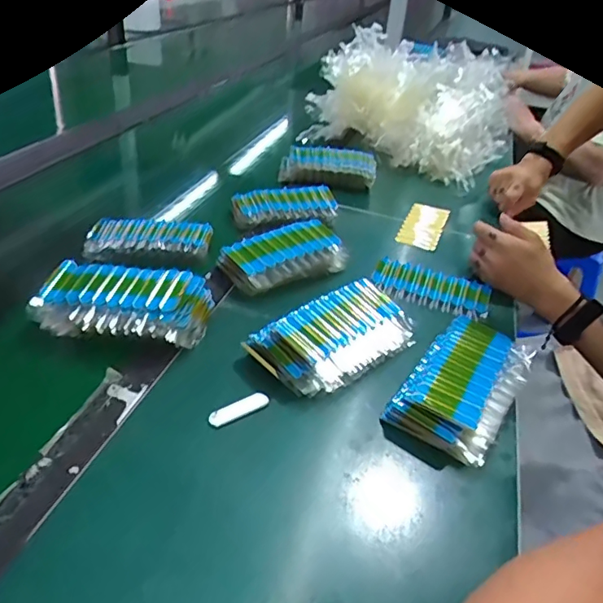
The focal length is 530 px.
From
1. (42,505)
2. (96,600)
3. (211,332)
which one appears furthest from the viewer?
(211,332)

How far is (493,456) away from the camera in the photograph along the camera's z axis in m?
0.48

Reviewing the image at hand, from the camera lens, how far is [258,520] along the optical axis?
1.335 ft

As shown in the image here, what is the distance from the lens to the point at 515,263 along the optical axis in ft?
2.27

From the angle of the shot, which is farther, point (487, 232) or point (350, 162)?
point (350, 162)

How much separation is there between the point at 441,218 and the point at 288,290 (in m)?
0.34

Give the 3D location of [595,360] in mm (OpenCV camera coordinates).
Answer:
(382, 76, 689)

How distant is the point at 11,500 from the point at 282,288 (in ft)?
1.21

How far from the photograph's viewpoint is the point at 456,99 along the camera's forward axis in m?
1.00

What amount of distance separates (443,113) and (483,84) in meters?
0.09

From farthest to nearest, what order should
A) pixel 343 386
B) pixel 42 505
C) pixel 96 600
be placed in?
1. pixel 343 386
2. pixel 42 505
3. pixel 96 600

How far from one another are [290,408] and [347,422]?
5.7 cm

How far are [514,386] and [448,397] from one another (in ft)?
0.30

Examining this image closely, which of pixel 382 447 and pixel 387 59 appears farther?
pixel 387 59

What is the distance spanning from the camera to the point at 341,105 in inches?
42.23

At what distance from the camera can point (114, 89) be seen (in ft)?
6.03

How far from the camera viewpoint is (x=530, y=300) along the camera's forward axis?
0.73m

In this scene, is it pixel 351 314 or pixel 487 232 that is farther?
pixel 487 232

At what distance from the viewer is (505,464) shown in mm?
477

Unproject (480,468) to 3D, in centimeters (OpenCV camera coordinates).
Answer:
(15.7, 14.6, 46.5)

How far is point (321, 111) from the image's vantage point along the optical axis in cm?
109.3

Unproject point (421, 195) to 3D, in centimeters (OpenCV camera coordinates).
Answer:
(23.3, -20.6, 103.5)

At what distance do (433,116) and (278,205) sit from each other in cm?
40.9
